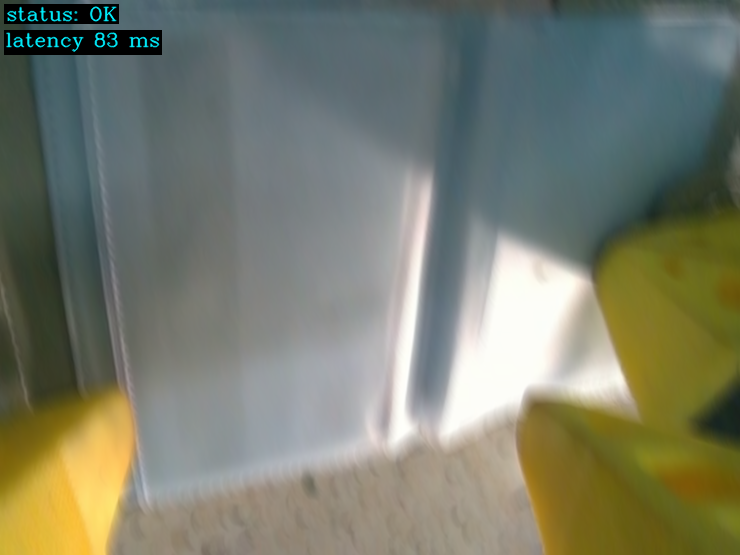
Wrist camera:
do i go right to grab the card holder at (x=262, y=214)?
No.
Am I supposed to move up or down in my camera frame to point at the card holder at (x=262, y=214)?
Up.
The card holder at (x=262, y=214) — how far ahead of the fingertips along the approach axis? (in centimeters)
Approx. 1.3 cm.
